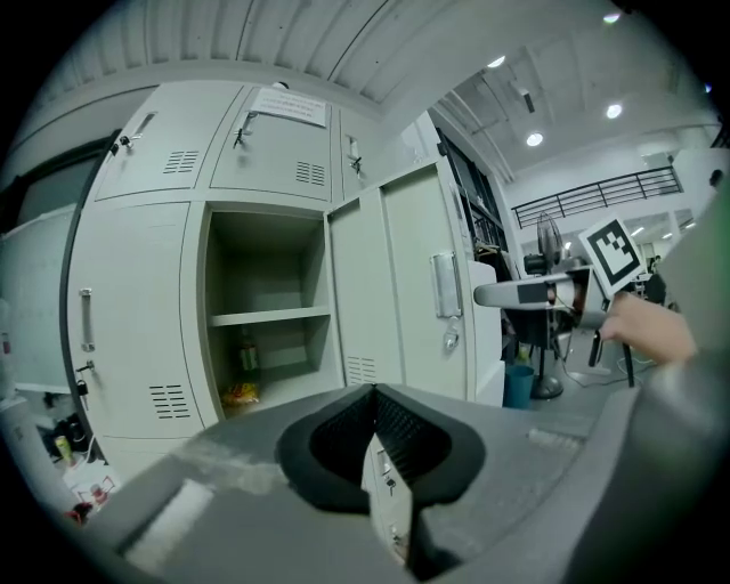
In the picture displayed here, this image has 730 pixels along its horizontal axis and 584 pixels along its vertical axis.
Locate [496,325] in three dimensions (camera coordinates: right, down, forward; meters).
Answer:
(0.618, 0.145, 0.715)

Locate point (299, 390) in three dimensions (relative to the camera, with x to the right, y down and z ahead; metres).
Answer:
(-0.183, 0.251, 0.403)

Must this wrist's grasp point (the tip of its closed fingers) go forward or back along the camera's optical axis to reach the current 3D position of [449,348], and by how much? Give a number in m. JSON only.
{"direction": "forward", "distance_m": 0.117}

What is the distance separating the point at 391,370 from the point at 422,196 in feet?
0.941

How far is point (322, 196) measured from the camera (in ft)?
1.148

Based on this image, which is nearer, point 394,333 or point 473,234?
point 394,333

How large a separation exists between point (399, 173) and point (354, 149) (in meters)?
0.298

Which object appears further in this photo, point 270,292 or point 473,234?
point 473,234

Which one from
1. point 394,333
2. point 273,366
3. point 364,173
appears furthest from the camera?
point 273,366

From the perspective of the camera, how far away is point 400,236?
266mm

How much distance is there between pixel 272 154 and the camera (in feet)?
0.946

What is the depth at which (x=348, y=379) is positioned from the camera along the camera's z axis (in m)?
0.343

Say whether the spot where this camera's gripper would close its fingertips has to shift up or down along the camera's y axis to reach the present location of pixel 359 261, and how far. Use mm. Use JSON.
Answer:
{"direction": "up", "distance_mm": 117}

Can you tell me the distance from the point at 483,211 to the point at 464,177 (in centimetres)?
92.9

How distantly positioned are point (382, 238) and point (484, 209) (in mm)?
4042

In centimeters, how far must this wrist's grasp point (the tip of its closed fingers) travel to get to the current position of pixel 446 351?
16.1

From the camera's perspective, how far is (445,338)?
0.230 m

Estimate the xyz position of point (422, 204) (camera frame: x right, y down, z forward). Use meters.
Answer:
(0.083, -0.141, 0.241)

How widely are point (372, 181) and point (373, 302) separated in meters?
0.367

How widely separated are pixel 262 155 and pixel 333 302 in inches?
14.29

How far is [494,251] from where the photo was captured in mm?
1623

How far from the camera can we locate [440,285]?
0.755 feet

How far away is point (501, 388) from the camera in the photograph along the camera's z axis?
2.249 feet

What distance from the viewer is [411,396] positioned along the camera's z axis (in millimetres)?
88

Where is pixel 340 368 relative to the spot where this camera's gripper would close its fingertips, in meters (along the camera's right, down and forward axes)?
(-0.066, 0.097, 0.225)

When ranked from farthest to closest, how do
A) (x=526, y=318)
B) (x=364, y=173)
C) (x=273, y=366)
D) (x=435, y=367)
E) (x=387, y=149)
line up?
1. (x=273, y=366)
2. (x=387, y=149)
3. (x=364, y=173)
4. (x=435, y=367)
5. (x=526, y=318)

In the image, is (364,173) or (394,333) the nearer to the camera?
(394,333)
